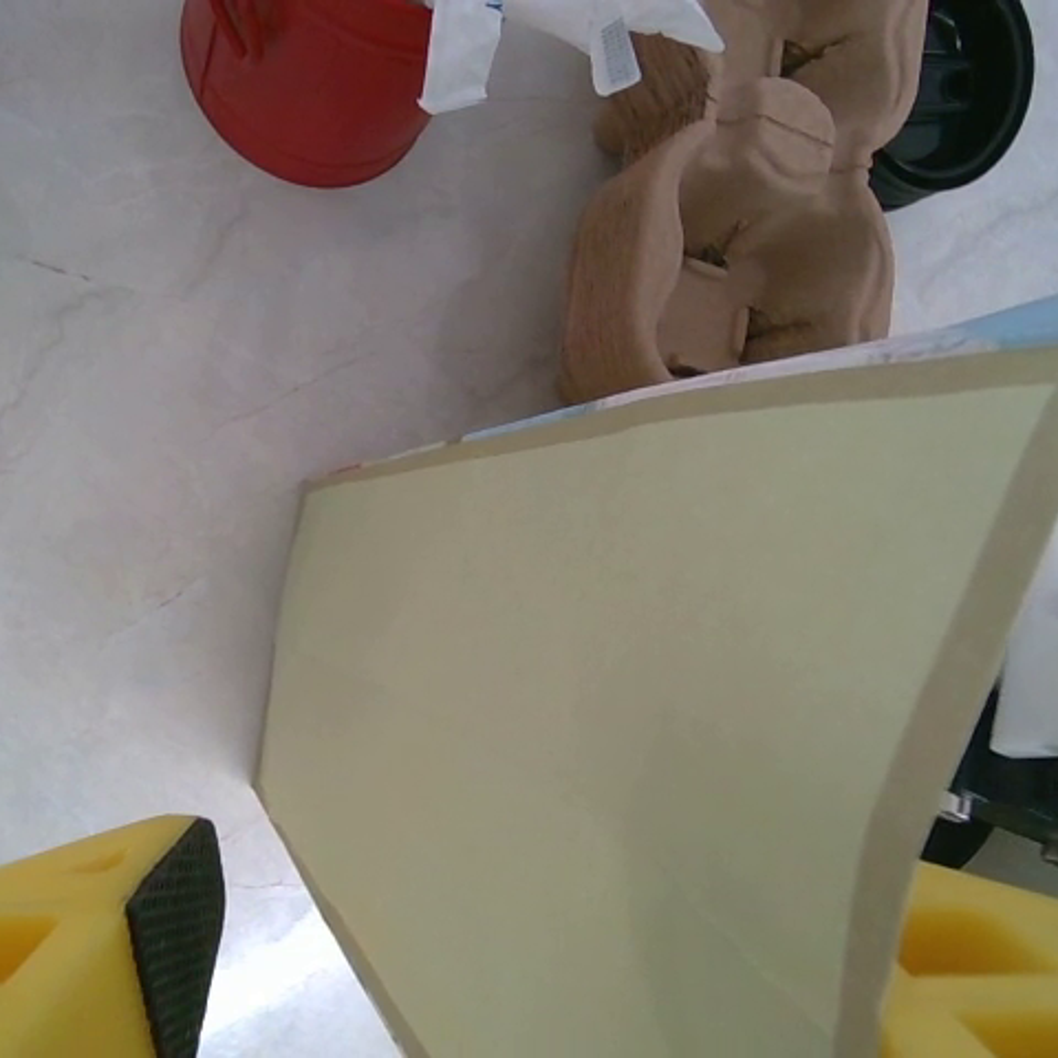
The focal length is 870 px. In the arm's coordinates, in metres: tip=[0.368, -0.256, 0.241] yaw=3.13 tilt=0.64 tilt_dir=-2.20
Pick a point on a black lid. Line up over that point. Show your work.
Black lid: at (955, 100)
Spot straight below the gripper: (193, 669)
Error right in the picture ≈ 0.310 m
Error up in the picture ≈ 0.238 m
Picture right, in the arm's axes = (cos(yaw), sin(yaw)) = (cos(3.13), sin(3.13)) = (-1.000, 0.012)
Picture up, in the arm's axes = (-sin(yaw), cos(yaw)) = (-0.012, -1.000)
Move = error right × picture right + error up × picture up = 0.310 × (-1.000, 0.012) + 0.238 × (-0.012, -1.000) = (-0.313, -0.234) m
New position = tip + move = (0.368, -0.256) + (-0.313, -0.234) = (0.055, -0.490) m
Length of the move = √((-0.313)² + (-0.234)²) = 0.391 m
Lined up to begin with (within 0.02 m)? 0.391 ≥ 0.02, so no
